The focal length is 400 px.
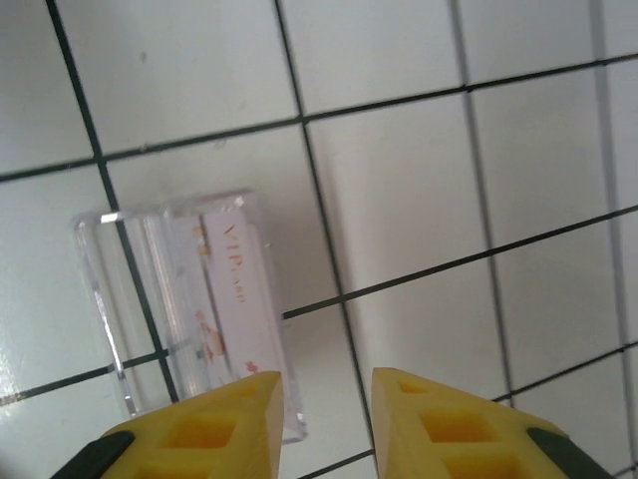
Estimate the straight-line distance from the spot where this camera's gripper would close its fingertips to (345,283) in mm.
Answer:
131

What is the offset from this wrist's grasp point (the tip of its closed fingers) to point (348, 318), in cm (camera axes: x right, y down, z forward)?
(1.5, 0.9, 13.3)

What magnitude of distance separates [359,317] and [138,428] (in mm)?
172

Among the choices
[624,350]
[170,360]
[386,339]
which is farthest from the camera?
[624,350]

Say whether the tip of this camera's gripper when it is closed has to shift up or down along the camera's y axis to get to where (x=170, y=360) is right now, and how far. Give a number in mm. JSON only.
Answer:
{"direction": "down", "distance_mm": 26}

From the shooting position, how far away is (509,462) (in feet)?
0.184

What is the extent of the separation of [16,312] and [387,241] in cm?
18.9

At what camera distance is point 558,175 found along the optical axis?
25.2cm

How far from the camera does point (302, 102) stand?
20.5 cm

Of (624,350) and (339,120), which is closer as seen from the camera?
(339,120)

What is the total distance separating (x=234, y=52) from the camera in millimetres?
193

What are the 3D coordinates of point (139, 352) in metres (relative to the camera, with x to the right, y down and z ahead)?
(-0.091, 0.055, 0.198)

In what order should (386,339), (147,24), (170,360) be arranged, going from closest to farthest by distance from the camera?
(147,24), (170,360), (386,339)

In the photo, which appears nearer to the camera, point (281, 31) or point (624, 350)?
point (281, 31)

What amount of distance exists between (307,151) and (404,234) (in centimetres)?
7.3

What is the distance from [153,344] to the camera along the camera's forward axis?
19.9 cm

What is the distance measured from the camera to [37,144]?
176 mm

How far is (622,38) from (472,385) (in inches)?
9.60

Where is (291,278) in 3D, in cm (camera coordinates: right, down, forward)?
(-1.5, 1.9, 21.4)

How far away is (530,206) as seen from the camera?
249 mm

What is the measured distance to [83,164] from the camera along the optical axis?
0.597ft

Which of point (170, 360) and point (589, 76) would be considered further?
point (589, 76)

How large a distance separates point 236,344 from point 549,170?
21.9cm

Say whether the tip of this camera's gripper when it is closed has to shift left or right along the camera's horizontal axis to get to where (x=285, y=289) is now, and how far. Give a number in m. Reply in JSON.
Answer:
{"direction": "left", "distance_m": 0.020}

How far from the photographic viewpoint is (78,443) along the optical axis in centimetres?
19.6

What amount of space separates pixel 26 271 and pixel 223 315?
99 millimetres

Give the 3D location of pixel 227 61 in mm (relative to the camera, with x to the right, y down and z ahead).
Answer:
(-45, -90, 193)
